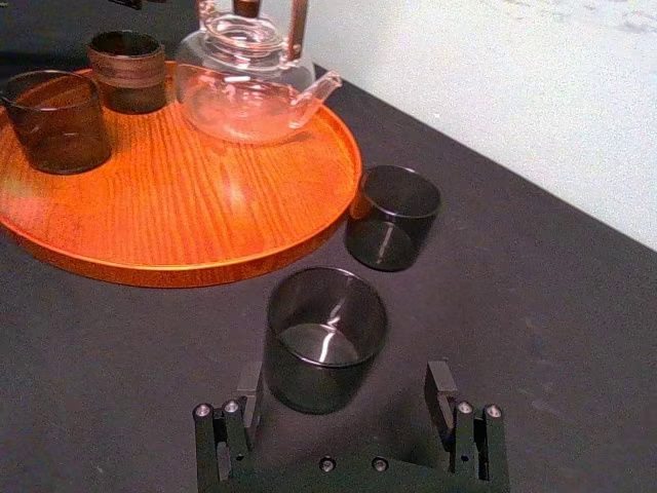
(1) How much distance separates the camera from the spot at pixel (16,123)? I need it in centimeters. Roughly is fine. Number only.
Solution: 30
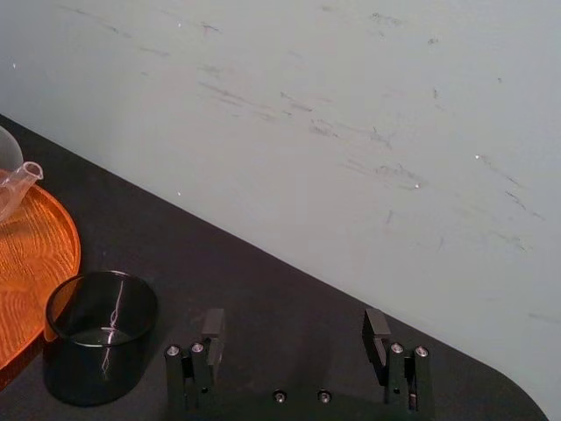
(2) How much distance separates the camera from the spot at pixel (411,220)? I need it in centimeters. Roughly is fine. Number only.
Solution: 38
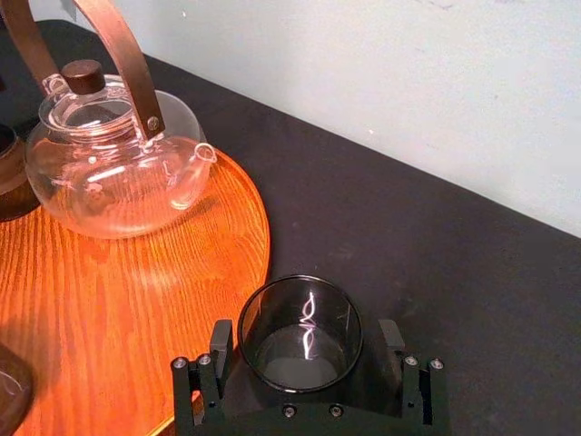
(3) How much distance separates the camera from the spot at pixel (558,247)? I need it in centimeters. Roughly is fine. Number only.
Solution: 29
